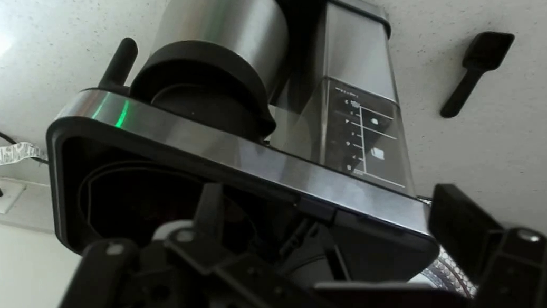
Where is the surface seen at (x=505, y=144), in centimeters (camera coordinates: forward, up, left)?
(61.6, 1.4, -35.4)

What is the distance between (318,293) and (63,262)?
0.808 meters

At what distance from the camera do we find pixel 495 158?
639 millimetres

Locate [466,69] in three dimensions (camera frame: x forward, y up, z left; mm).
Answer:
(527, 111, -254)

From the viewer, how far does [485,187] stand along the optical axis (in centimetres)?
69.2

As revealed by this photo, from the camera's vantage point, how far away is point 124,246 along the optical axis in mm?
106

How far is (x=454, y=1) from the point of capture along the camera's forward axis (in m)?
0.463

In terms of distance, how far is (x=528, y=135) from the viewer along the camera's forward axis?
0.599 meters

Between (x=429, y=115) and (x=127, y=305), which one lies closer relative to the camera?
(x=127, y=305)

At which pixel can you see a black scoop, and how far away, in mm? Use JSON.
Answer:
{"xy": [477, 65], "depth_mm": 495}

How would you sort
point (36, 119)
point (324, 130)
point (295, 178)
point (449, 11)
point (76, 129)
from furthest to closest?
point (36, 119) > point (449, 11) > point (324, 130) > point (295, 178) > point (76, 129)

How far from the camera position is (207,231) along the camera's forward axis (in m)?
0.123

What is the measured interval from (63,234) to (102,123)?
0.472ft

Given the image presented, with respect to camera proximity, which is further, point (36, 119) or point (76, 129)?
point (36, 119)

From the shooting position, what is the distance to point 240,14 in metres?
0.383

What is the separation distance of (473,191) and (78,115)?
26.71 inches

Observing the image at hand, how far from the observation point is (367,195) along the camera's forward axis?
255 mm

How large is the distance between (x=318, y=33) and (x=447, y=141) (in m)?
0.318
